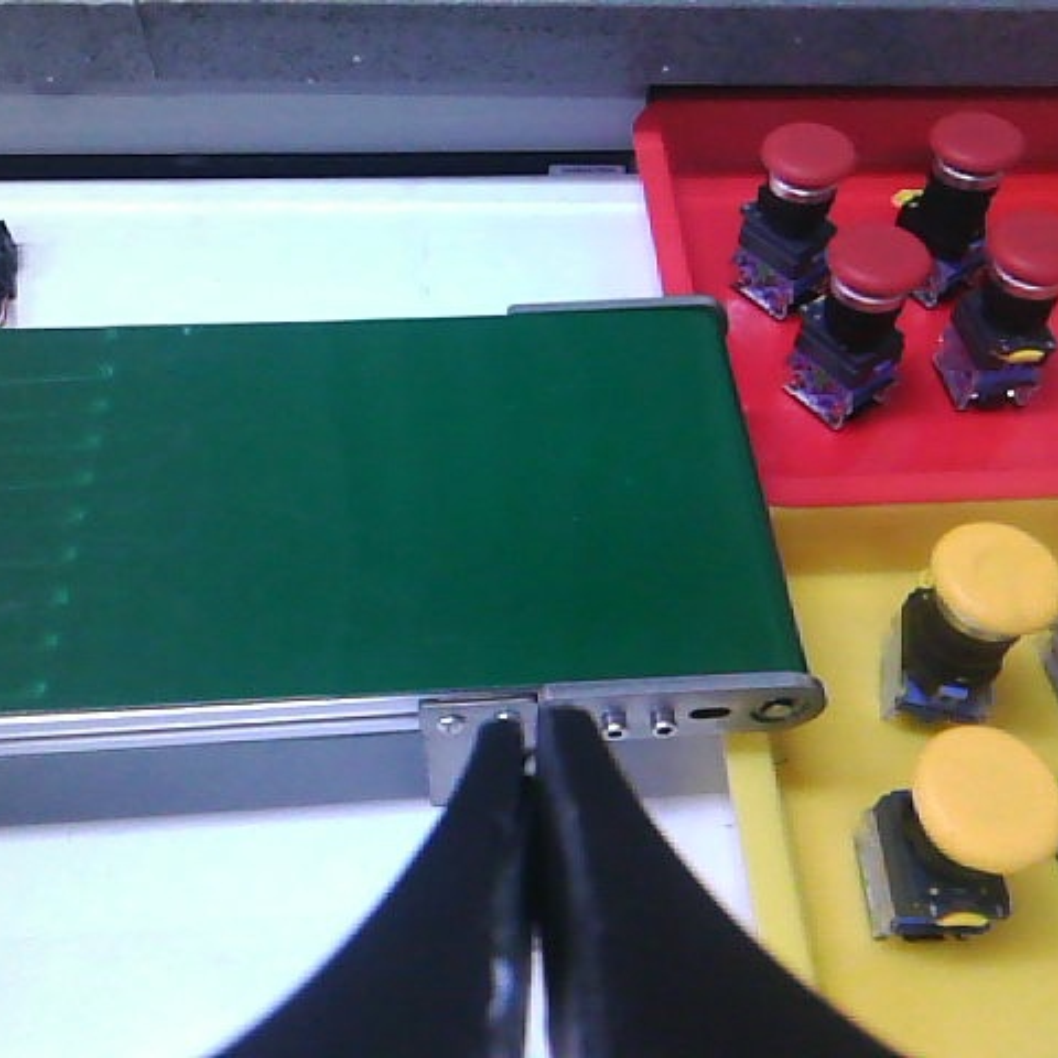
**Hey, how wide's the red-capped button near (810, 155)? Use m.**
About 0.036 meters, judging by the image.

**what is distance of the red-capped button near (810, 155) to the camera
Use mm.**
About 434 millimeters from the camera.

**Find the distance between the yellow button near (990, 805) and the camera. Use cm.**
27.3 centimeters from the camera.

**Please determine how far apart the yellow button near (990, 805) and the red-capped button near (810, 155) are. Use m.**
It's about 0.267 meters.

